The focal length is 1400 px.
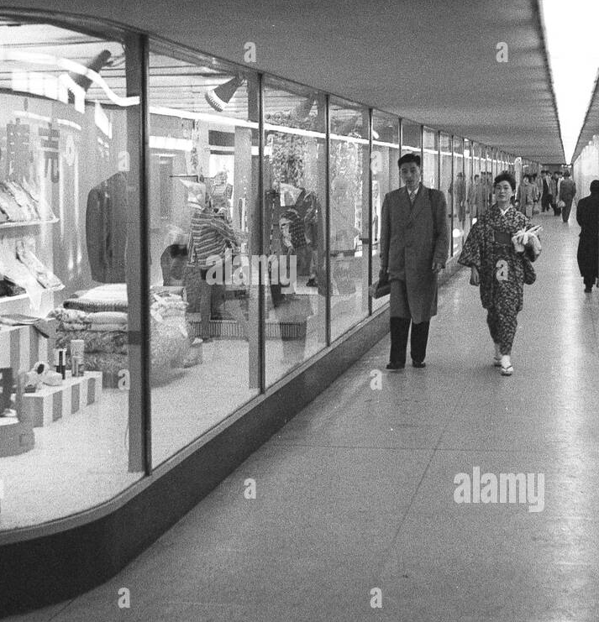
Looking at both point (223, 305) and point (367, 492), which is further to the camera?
point (223, 305)

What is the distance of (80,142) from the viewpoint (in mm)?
7184

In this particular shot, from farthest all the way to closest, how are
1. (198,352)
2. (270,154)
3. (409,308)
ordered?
(409,308)
(270,154)
(198,352)

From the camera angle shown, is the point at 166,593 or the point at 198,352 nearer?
the point at 166,593

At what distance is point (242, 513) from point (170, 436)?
0.59 meters

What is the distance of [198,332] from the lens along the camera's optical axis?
933 cm

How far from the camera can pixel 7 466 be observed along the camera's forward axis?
22.2ft

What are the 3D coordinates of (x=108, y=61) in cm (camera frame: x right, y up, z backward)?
(-98, 128, -716)

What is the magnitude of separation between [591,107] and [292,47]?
24.2 ft

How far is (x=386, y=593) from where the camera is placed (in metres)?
6.34

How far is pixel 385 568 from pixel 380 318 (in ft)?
31.6

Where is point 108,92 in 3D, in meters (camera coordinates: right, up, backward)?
(-0.98, 1.12, -7.20)

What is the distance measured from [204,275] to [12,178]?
2607 millimetres

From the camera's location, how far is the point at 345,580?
6535mm

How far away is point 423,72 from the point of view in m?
9.98

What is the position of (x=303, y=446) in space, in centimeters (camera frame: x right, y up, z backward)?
(3, -94, -976)

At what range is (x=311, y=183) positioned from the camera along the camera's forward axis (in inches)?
496

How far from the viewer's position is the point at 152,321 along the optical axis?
8.05 metres

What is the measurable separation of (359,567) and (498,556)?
0.72m

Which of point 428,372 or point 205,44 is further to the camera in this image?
point 428,372

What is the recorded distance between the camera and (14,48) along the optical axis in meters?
6.66

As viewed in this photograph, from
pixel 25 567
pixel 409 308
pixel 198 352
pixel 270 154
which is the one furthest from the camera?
pixel 409 308

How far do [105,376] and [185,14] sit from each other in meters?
1.99
